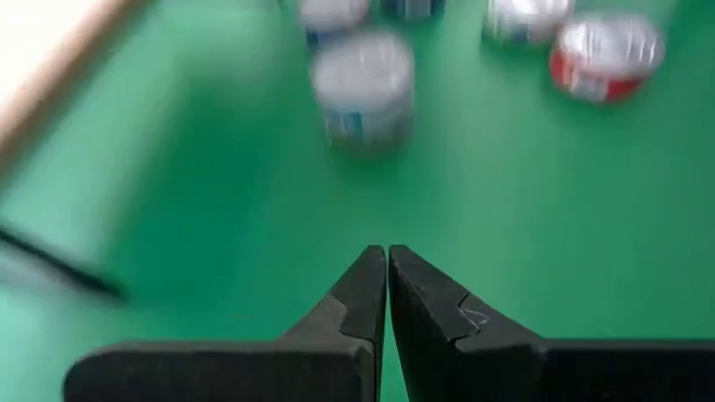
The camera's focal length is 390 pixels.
> In the wrist-mounted camera's picture, how far above or below the tool's aim does the silver-topped tin at pixel (363, 69) appear?
A correction of 1.7 in up.
> Shift the hand to face the blue-labelled can at pixel (333, 1): how much over and up or down?
I'd say 1.2 in to the left and 4.3 in up.
> fingertips—the silver-topped can at pixel (607, 53) distance?
Around 13.5 in to the silver-topped can at pixel (607, 53).
> How far must you still advance to be level with the blue-labelled can at pixel (333, 1)?
14.5 in more.
> how far ahead of the gripper tips is the silver-topped tin at pixel (363, 69) along its axis
Roughly 9.1 in ahead of the tips.
